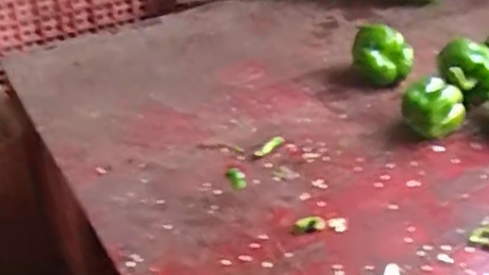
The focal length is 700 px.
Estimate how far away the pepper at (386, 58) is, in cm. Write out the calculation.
Opposite edges: (381, 23), (381, 87)
Actual size: about 9.1 cm
Size in pixels = 87 - 23 = 64 px
Distance from the camera = focal length * actual size / size in pixels = 700 * 9.1 / 64 = 99.5 cm
